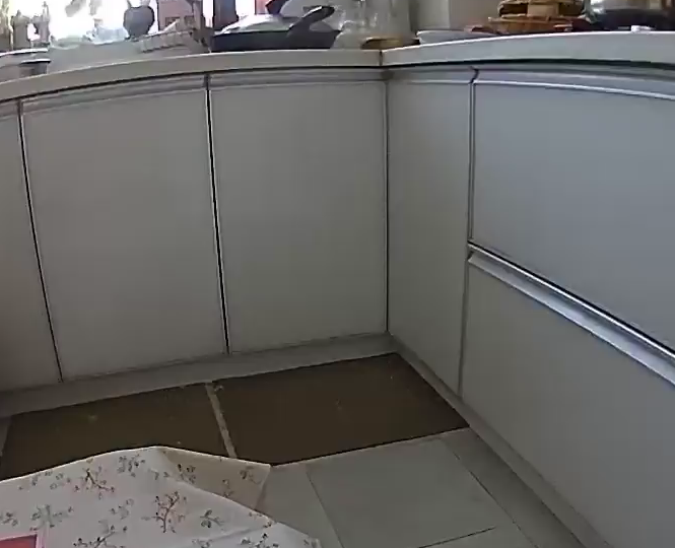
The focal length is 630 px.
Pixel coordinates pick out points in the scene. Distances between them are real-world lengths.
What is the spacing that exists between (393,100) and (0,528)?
116.3 cm

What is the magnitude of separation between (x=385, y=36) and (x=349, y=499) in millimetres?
1232

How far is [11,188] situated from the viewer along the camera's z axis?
120.9cm

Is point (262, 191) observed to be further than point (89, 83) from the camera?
Yes

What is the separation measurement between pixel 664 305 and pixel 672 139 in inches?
7.83

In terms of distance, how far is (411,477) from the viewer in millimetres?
1129

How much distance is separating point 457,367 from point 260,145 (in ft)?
2.091

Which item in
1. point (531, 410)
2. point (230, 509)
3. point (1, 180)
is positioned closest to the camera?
point (230, 509)

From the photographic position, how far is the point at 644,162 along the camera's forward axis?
0.688 meters

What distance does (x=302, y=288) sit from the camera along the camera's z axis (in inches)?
58.69

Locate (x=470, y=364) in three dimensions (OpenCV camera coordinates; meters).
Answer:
(0.258, 0.171, 1.186)

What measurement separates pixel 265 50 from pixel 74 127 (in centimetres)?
43.2

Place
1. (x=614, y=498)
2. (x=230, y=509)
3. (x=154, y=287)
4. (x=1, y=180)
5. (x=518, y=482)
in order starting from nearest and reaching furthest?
(x=230, y=509) < (x=614, y=498) < (x=518, y=482) < (x=1, y=180) < (x=154, y=287)

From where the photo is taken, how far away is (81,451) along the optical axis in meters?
1.223

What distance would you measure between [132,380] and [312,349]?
17.80 inches

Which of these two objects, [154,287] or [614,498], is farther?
[154,287]

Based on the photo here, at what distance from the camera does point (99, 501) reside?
2.118 feet

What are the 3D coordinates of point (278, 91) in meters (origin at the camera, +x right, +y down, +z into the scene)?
(-0.126, -0.406, 1.343)

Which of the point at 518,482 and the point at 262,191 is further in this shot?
the point at 262,191

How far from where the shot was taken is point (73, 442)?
49.25 inches

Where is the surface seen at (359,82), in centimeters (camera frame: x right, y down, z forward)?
(5.1, -44.1, 139.1)

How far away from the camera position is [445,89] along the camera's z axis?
115.7cm

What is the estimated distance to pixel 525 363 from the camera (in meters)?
1.000
